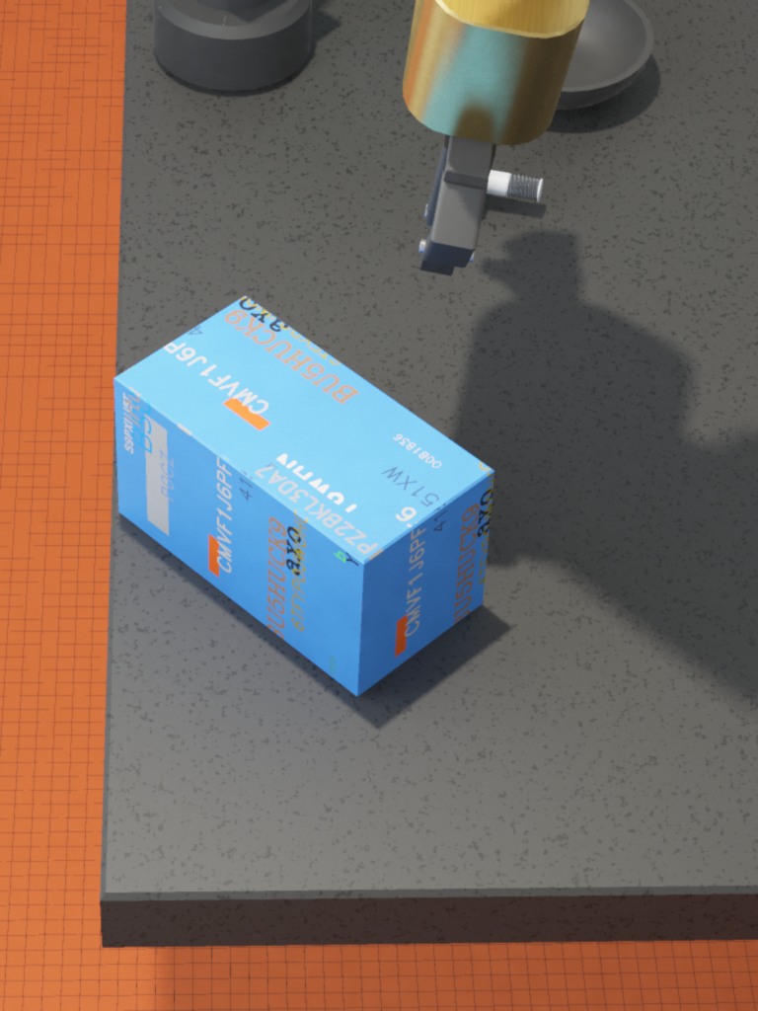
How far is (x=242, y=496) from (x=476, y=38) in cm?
18.2

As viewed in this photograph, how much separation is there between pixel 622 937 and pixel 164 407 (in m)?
0.24

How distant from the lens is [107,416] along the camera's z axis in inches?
83.67

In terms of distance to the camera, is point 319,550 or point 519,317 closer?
point 319,550

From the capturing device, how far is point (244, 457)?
1.03 meters

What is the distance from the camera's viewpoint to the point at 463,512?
102.9cm

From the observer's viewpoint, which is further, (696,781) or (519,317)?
(519,317)

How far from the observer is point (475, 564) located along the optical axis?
105.7 cm

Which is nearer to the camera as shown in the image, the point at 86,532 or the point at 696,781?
the point at 696,781

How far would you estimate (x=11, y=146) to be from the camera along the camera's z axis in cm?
233.3

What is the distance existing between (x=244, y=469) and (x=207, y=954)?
2.722ft

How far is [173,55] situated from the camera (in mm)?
1276

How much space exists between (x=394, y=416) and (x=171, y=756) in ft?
0.47

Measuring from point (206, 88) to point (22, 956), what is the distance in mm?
699

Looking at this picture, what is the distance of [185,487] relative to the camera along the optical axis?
105.7 cm

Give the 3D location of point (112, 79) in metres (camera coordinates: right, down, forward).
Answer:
(-0.215, -0.343, 2.397)

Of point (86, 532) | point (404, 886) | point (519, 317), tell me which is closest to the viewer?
point (404, 886)

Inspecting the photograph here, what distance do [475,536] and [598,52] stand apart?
338mm

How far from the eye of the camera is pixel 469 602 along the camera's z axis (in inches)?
42.11

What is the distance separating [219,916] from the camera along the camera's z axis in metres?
0.99

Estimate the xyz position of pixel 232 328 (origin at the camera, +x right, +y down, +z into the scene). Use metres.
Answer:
(-0.053, -0.064, 1.074)

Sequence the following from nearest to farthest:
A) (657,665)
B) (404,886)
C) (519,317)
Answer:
1. (404,886)
2. (657,665)
3. (519,317)

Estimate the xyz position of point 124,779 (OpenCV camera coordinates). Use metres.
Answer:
(-0.087, 0.093, 1.016)
